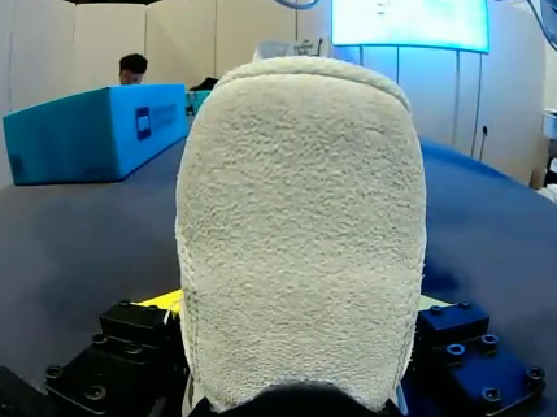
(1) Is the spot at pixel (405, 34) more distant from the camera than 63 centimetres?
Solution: Yes.
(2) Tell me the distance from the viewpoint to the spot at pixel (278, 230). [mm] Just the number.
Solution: 55
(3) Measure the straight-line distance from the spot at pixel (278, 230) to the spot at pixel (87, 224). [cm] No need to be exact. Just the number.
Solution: 28
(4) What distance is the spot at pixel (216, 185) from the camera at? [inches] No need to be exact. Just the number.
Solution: 2
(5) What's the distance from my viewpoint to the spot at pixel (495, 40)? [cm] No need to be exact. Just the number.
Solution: 151
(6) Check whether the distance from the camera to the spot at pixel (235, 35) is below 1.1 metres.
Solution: No.
